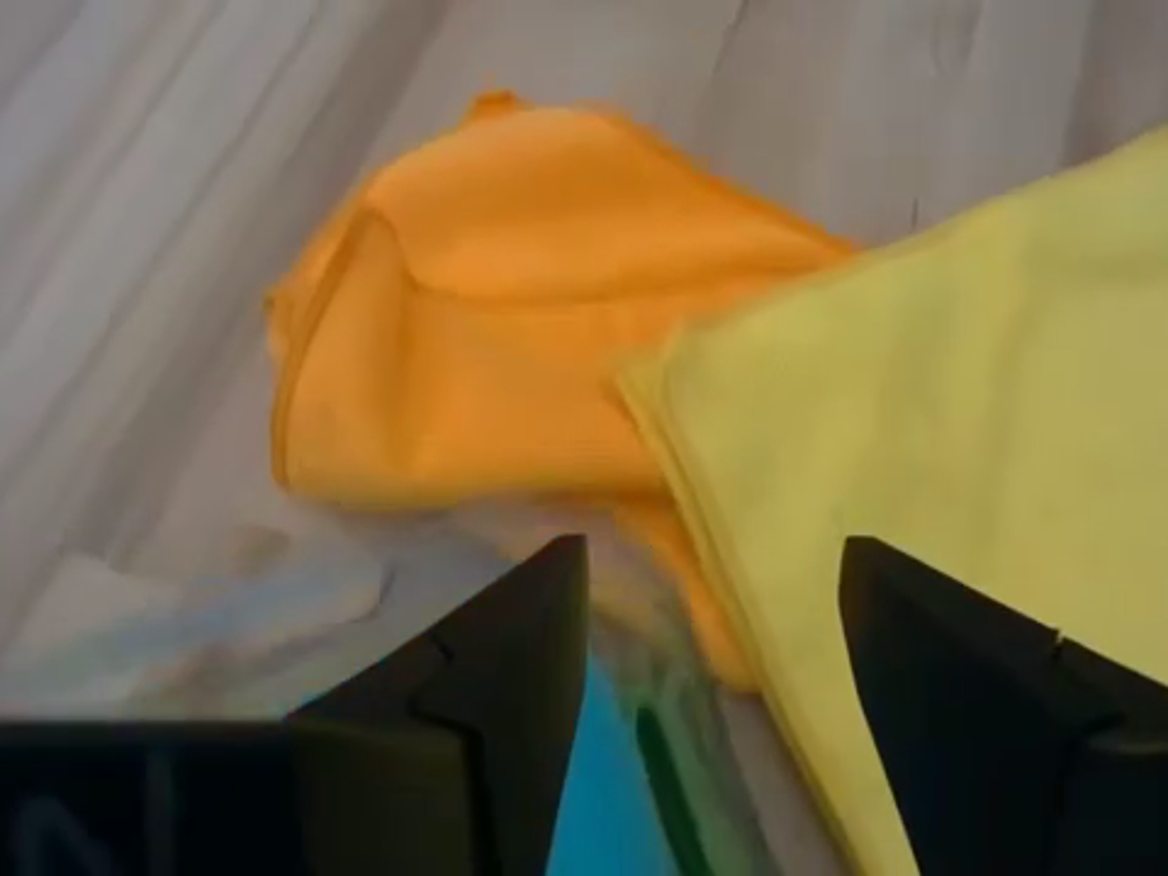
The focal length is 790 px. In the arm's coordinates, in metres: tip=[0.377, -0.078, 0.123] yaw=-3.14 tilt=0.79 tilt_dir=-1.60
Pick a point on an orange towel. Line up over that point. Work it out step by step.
Orange towel: at (519, 256)
Where the gripper would land: (686, 692)
Offset right in the image ≈ -0.053 m
Offset up in the image ≈ 0.137 m
Image right, in the arm's axes = (cos(yaw), sin(yaw)) = (cos(-3.14), sin(-3.14)) = (-1.000, -0.002)
Image up, in the arm's axes = (-sin(yaw), cos(yaw)) = (0.002, -1.000)
Move = offset right × image right + offset up × image up = -0.053 × (-1.000, -0.002) + 0.137 × (0.002, -1.000) = (0.053, -0.137) m
Goal = tip + move = (0.377, -0.078) + (0.053, -0.137) = (0.430, -0.215) m
Distance to move = √(0.053² + (-0.137)²) = 0.147 m
Already lined up (within 0.02 m)? 0.147 ≥ 0.02, so no
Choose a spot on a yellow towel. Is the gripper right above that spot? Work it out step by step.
Yellow towel: at (1093, 397)
Where the gripper would land: (686, 692)
Offset right in the image ≈ 0.130 m
Offset up in the image ≈ 0.090 m
Image right, in the arm's axes = (cos(yaw), sin(yaw)) = (cos(-3.14), sin(-3.14)) = (-1.000, -0.002)
Image up, in the arm's axes = (-sin(yaw), cos(yaw)) = (0.002, -1.000)
Move = offset right × image right + offset up × image up = 0.130 × (-1.000, -0.002) + 0.090 × (0.002, -1.000) = (-0.130, -0.090) m
Goal = tip + move = (0.377, -0.078) + (-0.130, -0.090) = (0.247, -0.168) m
Distance to move = √((-0.130)² + (-0.090)²) = 0.158 m
Lined up (within 0.02 m)? 0.158 ≥ 0.02, so no
